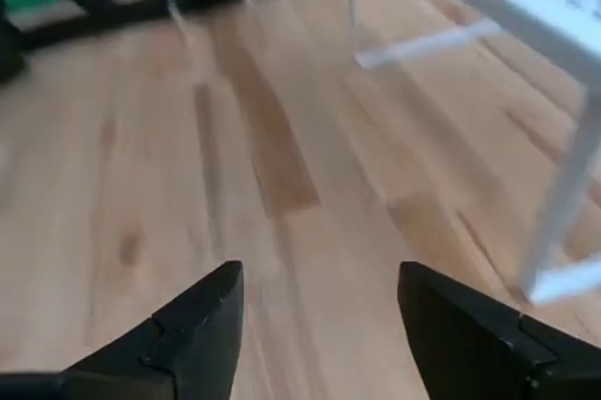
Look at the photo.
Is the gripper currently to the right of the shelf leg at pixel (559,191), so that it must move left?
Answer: nope
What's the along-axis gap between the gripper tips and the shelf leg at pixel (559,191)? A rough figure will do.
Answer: 9 centimeters
